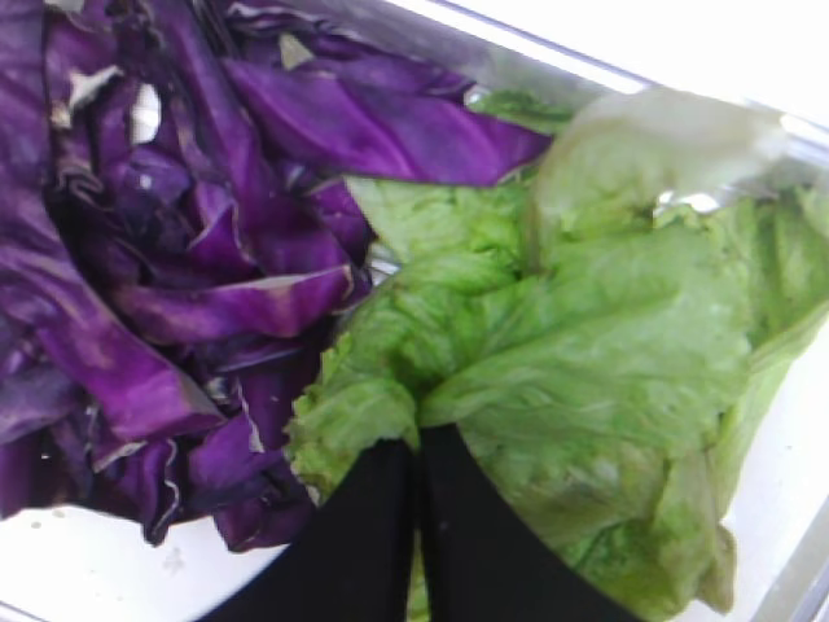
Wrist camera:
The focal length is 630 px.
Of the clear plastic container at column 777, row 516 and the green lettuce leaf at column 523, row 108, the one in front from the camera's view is the green lettuce leaf.
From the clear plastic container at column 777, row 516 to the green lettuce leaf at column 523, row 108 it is 11.3 cm.
